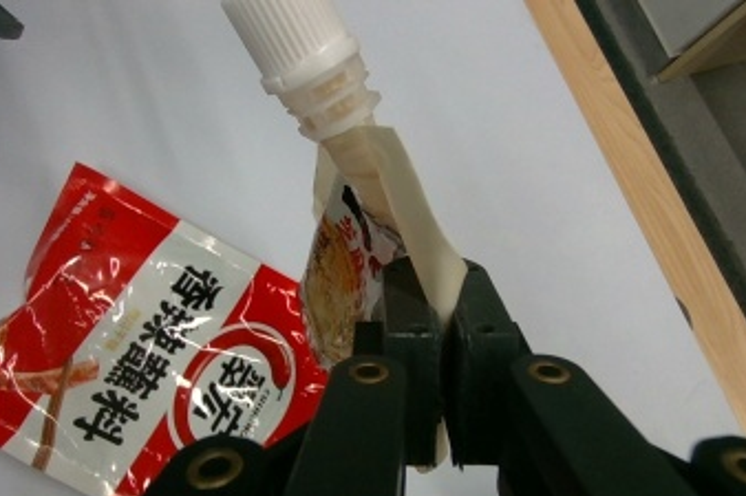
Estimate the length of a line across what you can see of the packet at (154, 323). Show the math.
True size ≈ 15.2 cm
Endpoints: (66, 481), (204, 235)
Size in the image = √((204 - 66)² + (481 - 235)²) = 282 px
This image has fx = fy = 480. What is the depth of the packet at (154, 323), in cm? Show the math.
Depth = focal length · true size / size in the image = 480 · 15.2 / 282 = 25.9 cm
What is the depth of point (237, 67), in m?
0.355
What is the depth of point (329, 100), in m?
0.089
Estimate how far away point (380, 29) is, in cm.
40.3
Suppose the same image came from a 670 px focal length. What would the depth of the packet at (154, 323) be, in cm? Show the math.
Depth = focal length · true size / size in the image = 670 · 15.2 / 282 = 36.1 cm
